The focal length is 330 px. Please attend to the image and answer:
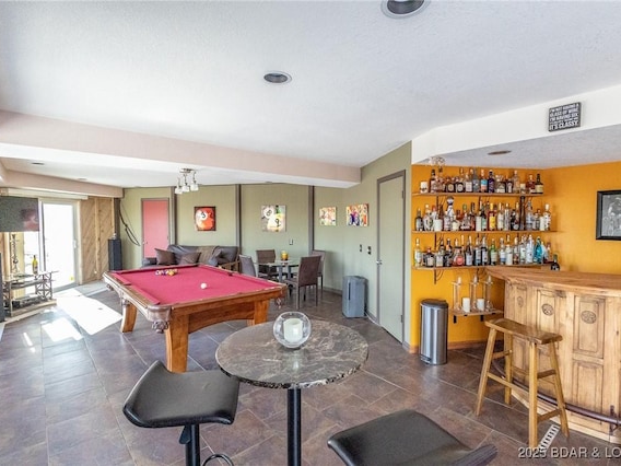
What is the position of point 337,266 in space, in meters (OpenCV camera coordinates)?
(0.58, 0.71, 6.93)

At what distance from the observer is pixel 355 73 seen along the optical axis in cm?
206

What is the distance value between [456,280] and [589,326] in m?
1.56

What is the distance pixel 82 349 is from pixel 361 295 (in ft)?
12.4

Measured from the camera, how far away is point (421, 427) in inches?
51.4

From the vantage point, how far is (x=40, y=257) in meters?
7.20

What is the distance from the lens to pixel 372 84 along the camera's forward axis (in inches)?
87.4

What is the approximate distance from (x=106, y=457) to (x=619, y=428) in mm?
3546

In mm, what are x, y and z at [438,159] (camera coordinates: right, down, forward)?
(1320, -757, 3285)

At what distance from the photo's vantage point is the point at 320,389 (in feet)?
10.1

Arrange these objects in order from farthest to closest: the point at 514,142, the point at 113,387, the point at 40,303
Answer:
the point at 40,303 → the point at 113,387 → the point at 514,142

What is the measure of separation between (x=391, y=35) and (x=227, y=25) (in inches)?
31.6

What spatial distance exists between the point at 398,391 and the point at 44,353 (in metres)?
4.04

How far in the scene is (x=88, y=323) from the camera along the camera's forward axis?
5.13m

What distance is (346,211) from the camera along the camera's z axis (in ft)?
21.0

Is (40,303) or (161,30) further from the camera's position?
(40,303)

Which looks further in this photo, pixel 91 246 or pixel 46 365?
pixel 91 246

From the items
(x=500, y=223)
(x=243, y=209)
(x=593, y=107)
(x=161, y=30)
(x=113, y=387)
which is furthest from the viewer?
(x=243, y=209)

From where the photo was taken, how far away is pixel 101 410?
109 inches

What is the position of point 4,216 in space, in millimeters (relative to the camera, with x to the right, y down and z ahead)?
(-4895, -274, 5474)

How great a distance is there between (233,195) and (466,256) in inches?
228

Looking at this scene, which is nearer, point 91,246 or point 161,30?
point 161,30

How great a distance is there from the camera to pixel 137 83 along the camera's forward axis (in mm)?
2294
